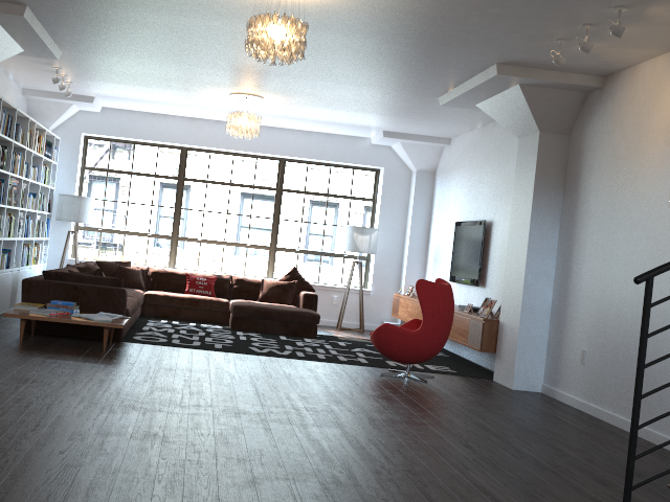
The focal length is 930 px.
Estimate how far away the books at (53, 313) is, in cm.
887.1
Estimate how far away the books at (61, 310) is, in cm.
927.7
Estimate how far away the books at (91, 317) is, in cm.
889.1
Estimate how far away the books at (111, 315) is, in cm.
924.6
